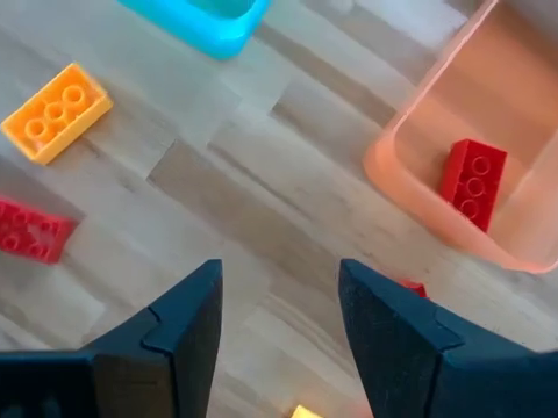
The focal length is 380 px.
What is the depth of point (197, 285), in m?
0.086
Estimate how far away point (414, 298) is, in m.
0.079
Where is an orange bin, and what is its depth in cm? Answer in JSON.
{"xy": [517, 86], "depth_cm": 29.7}
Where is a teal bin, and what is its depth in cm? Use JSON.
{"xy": [213, 23], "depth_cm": 21.6}
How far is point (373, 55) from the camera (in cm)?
29.1
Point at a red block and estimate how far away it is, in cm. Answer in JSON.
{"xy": [1, 224], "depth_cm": 24.0}
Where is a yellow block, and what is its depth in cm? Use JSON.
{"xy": [69, 105], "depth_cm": 24.7}
